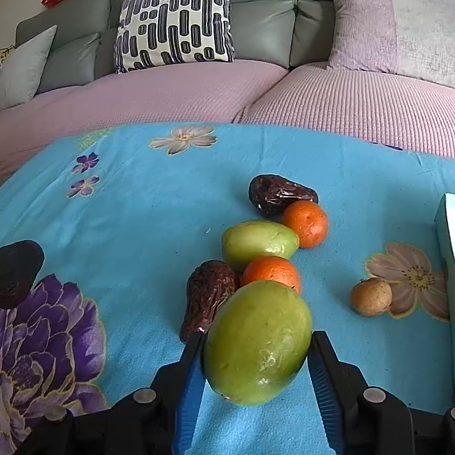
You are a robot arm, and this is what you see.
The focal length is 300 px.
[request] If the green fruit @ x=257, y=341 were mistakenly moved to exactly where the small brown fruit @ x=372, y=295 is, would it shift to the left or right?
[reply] right
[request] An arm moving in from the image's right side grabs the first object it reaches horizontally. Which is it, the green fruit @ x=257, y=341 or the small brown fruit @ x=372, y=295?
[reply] the small brown fruit
